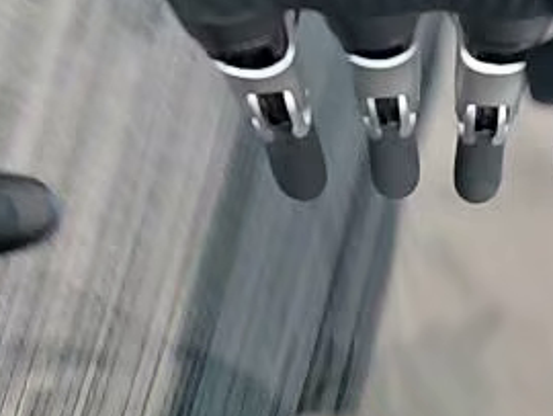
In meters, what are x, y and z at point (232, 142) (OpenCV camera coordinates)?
(-0.038, -0.062, 0.615)

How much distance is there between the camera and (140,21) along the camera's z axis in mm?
599

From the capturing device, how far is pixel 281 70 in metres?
0.133

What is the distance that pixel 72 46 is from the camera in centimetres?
59.0

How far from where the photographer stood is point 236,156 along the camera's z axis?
2.019ft

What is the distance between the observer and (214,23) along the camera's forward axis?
103mm

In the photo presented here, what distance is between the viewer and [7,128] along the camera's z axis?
0.585 metres

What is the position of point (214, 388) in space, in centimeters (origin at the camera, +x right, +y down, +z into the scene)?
(-5.5, 16.8, 59.9)

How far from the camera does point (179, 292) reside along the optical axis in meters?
0.601

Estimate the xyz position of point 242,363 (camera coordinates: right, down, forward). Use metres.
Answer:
(-0.030, 0.149, 0.607)

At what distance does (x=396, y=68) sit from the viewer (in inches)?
5.63

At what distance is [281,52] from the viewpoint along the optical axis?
129mm
